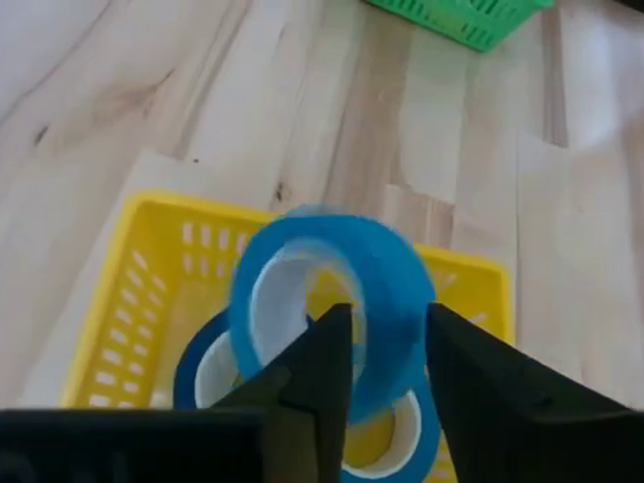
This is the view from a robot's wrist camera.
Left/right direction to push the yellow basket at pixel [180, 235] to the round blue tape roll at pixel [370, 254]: right.
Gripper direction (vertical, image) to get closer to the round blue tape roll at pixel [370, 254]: up.
